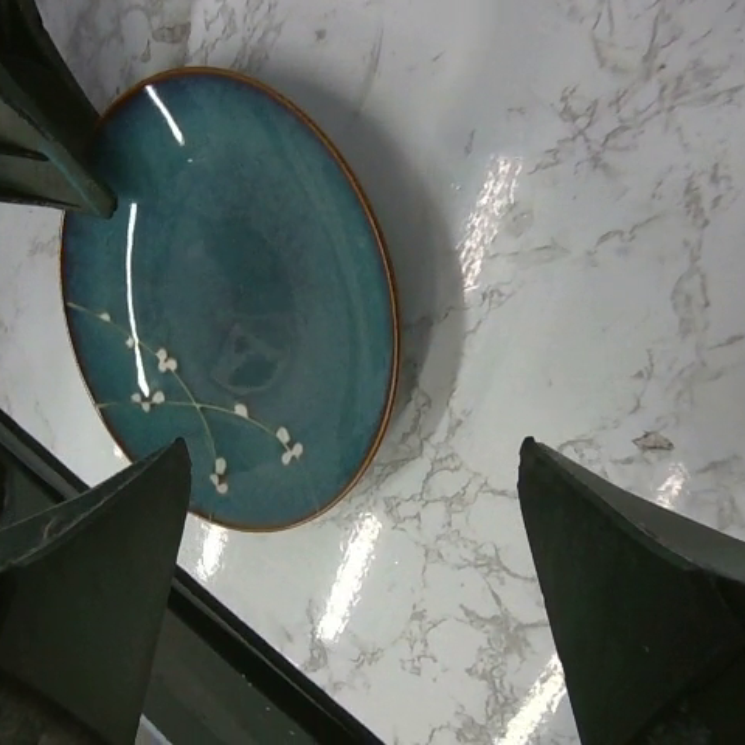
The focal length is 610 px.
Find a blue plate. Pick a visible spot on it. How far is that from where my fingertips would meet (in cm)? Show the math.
Where the fingertips would meet: pixel (353, 458), depth ≈ 14.9 cm
Blue plate: pixel (232, 298), depth ≈ 30.0 cm
Ahead = object depth − fingertip depth = 30.0 − 14.9 = 15.1 cm
Right of the fingertips ≈ -6.2 cm
Down from the fingertips ≈ -5.8 cm
Distance = √(ahead² + right² + down²) = √(15.1² + (-6.2)² + (-5.8)²) = 17.3 cm
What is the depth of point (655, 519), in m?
0.10
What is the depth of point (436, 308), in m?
0.25
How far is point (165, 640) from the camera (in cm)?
41.7
